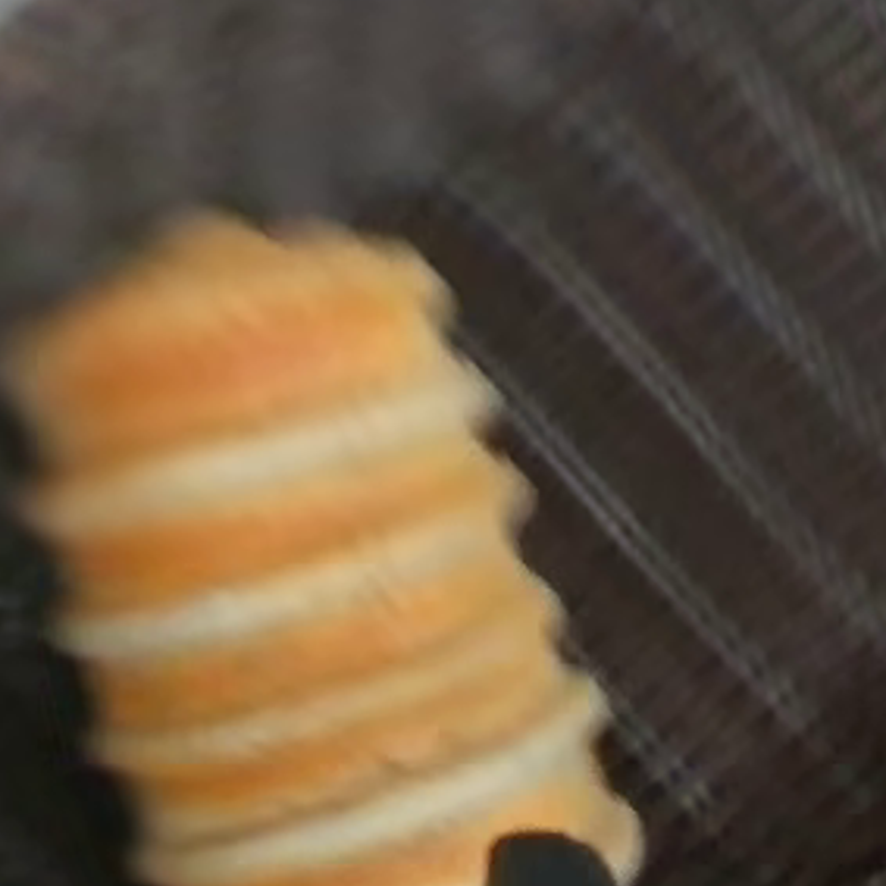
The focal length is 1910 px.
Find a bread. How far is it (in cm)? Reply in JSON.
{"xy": [311, 624], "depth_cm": 26.5}
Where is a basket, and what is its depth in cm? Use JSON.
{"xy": [796, 167], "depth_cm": 34.6}
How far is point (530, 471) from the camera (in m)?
0.333
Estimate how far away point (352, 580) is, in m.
0.266
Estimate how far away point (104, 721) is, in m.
0.279
